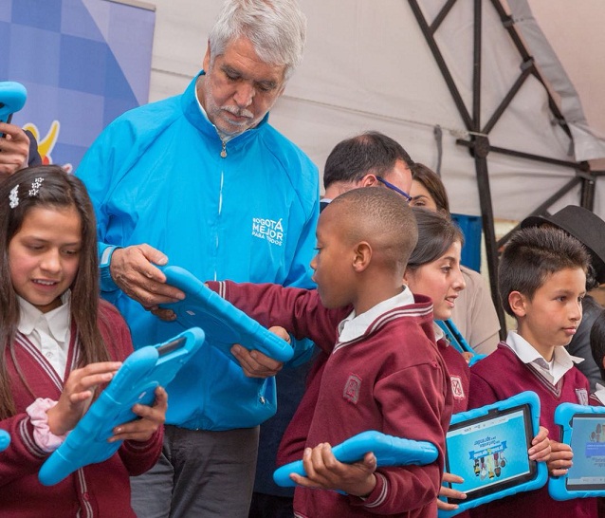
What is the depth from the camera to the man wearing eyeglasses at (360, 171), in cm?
293.8
